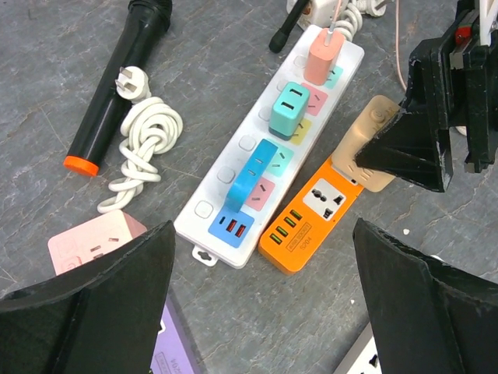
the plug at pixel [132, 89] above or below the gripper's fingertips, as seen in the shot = Above.
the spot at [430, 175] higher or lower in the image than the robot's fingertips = Higher.
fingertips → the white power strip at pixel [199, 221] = 187 millimeters.
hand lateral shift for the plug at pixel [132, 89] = 138 millimeters left.
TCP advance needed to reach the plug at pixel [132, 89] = 218 millimeters.
